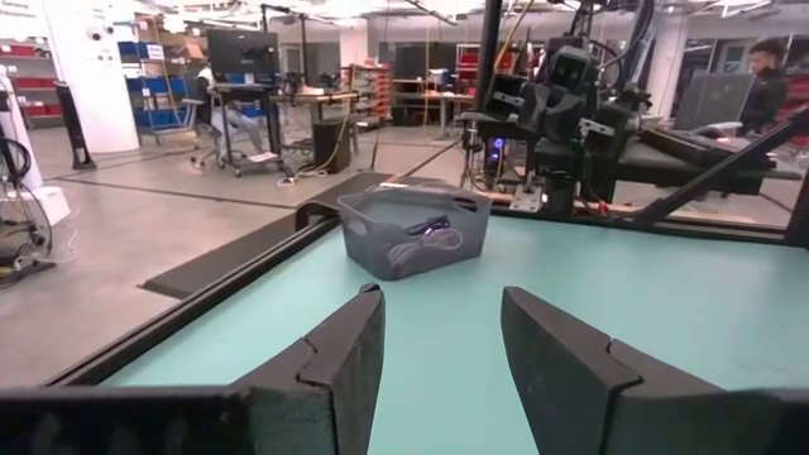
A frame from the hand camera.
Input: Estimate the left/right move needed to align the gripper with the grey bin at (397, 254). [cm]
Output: Left by 2.6 centimeters.
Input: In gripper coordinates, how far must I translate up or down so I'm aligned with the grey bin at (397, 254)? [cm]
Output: Down by 15.7 centimeters.
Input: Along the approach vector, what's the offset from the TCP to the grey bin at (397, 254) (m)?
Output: Around 0.398 meters.
